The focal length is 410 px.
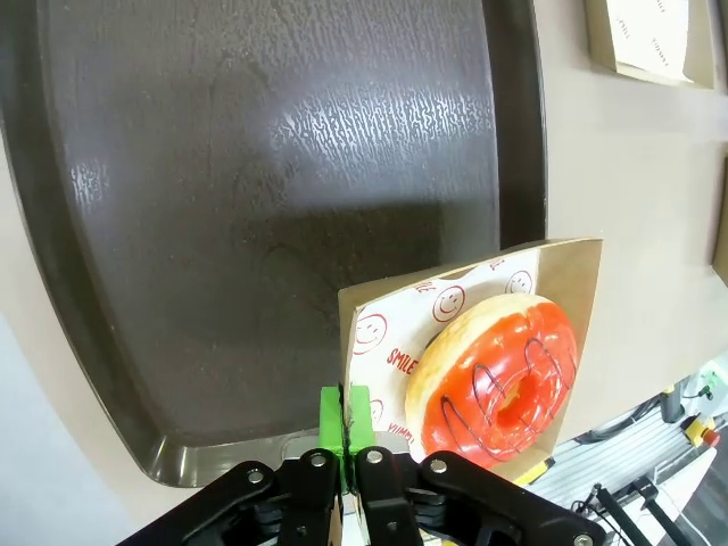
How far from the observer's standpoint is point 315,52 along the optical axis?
19.0 centimetres

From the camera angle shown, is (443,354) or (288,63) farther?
(288,63)

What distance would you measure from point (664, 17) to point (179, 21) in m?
0.35

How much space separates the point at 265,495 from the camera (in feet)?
0.29

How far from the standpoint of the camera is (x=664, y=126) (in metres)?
0.25

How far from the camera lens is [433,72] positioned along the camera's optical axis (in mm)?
205

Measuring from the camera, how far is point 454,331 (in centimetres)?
15.7

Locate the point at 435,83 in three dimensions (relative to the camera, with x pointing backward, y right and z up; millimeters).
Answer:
(-208, 43, 109)

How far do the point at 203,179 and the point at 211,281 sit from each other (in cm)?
5.9

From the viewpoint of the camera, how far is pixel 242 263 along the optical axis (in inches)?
8.92

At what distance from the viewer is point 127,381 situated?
238 millimetres

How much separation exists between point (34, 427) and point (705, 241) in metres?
0.64

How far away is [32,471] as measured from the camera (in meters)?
0.26

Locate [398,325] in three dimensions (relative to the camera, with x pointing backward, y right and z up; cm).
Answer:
(-15.4, 1.6, -1.7)

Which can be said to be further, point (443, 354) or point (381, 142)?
point (381, 142)

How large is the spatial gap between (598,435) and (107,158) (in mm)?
781

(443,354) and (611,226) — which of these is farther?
(611,226)

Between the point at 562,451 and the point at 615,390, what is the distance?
313mm

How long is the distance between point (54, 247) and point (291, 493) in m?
0.20

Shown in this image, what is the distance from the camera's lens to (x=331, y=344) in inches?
10.18

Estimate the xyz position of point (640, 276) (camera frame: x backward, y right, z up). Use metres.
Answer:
(-0.304, 0.250, 0.004)

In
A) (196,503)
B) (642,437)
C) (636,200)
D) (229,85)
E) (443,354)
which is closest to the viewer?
(196,503)

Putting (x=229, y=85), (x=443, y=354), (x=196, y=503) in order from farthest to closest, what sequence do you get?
1. (x=229, y=85)
2. (x=443, y=354)
3. (x=196, y=503)
